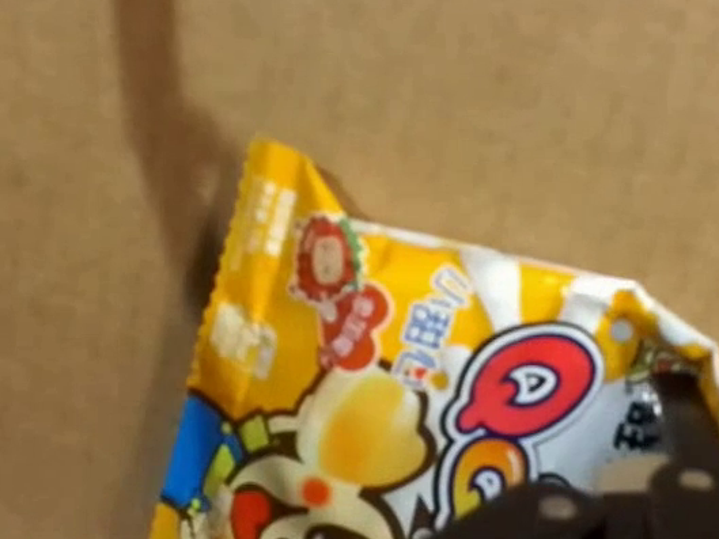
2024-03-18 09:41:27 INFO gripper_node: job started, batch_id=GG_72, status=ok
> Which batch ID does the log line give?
GG_72
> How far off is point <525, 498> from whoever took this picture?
approx. 0.118 metres
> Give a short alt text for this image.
Yellow cartoon snack packet on brown surface
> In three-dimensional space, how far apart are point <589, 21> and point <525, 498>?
approx. 0.081 metres
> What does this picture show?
A colourful, mostly yellow snack packet with cartoon artwork lies on a plain brown surface, with dark gripper parts at the lower right.
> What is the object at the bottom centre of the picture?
It is a shiny, mostly yellow packet printed with cartoon pictures and lettering.
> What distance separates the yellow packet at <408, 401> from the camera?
approx. 0.167 metres
